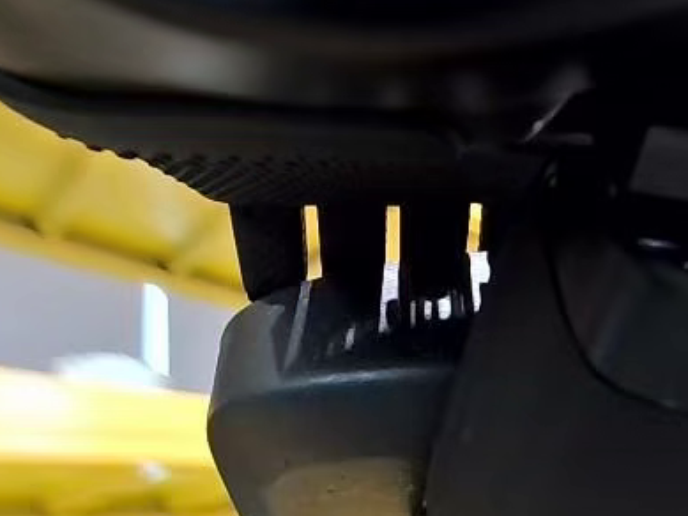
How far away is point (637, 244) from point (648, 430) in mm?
22

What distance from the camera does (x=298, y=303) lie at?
9.9 centimetres

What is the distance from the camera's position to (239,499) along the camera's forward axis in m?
0.100

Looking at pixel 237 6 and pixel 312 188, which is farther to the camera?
pixel 312 188

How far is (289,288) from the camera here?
0.105 m

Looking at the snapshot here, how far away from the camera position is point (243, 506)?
10.0cm

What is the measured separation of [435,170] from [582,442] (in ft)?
0.120

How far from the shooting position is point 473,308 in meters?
0.091

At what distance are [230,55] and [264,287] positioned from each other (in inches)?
2.43

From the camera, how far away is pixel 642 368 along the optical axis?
0.175ft

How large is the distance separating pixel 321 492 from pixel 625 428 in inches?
2.12

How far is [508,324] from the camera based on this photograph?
6.3 centimetres

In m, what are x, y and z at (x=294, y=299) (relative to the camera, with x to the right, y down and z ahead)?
(-0.009, 0.008, 0.100)

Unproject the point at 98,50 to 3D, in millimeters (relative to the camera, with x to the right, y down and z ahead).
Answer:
(-24, -20, 57)

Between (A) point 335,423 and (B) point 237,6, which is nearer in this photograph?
(B) point 237,6

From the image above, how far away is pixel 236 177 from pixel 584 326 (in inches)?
2.01

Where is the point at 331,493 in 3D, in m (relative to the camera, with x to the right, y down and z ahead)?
(-0.002, 0.041, 0.090)

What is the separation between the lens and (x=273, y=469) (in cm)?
9.1

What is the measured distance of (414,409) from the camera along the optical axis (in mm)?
80
